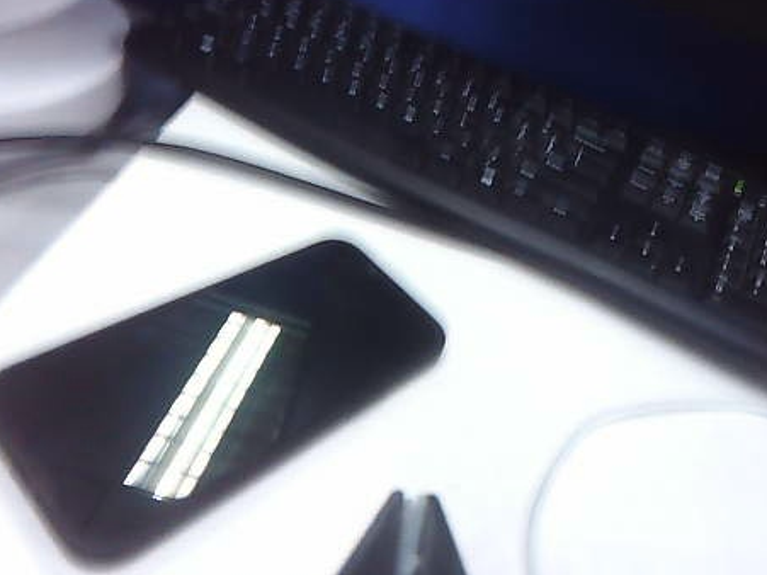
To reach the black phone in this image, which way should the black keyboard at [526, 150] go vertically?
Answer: down
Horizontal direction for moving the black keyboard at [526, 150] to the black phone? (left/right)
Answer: left
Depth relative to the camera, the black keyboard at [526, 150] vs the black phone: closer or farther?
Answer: farther
